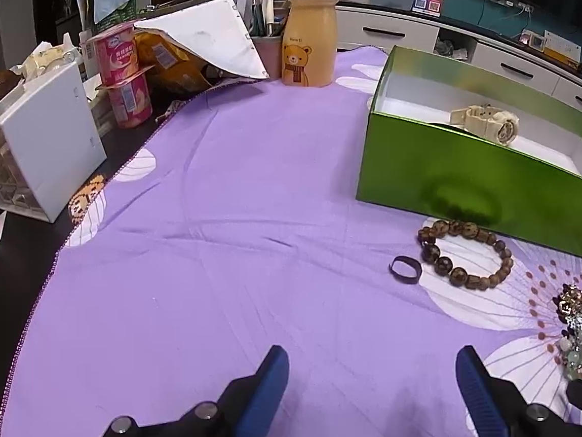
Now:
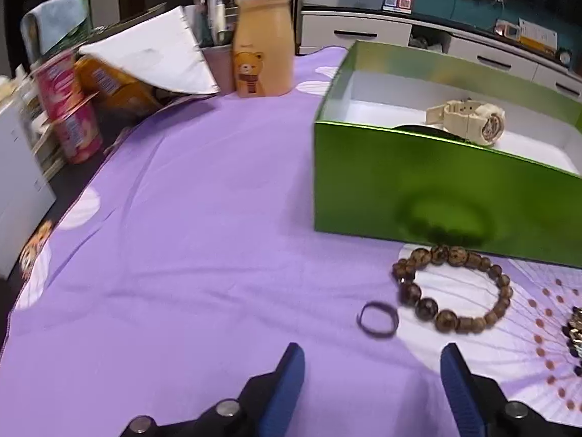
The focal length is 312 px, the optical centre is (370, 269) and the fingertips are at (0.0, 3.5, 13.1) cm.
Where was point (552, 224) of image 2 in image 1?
[552, 215]
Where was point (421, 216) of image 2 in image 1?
[443, 196]
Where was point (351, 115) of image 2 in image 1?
[386, 110]
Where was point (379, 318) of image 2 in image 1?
[406, 269]
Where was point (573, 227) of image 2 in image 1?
[570, 219]
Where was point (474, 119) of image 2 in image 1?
[492, 123]
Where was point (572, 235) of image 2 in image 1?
[568, 226]
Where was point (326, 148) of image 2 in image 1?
[377, 133]
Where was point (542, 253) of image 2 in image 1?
[540, 237]
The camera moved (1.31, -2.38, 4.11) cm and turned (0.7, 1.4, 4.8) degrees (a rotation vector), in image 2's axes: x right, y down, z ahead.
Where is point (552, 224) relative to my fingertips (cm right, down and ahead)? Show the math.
Same point in image 1: (552, 215)
Lens distortion: too large to triangulate
Estimated depth ~ 16.6 cm
Right of the camera ~ 11.1 cm
Down from the camera ~ -2.7 cm
Offset = (right, down, depth) - fingertips = (11.1, -2.7, 16.6) - (0.0, 3.5, 13.1) = (11.1, -6.2, 3.5) cm
Would the fingertips close on that exact spot? no
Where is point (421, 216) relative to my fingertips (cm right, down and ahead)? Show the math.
Same point in image 1: (443, 196)
Lens distortion: too large to triangulate
Estimated depth ~ 17.0 cm
Right of the camera = (x - centre x) * depth / focal length = (421 - 370) * 17.0 / 312 = 2.8 cm
Down from the camera = (y - centre y) * depth / focal length = (216 - 269) * 17.0 / 312 = -2.9 cm
Offset = (right, down, depth) - fingertips = (2.8, -2.9, 17.0) - (0.0, 3.5, 13.1) = (2.8, -6.4, 3.9) cm
Would the fingertips close on that exact spot? no
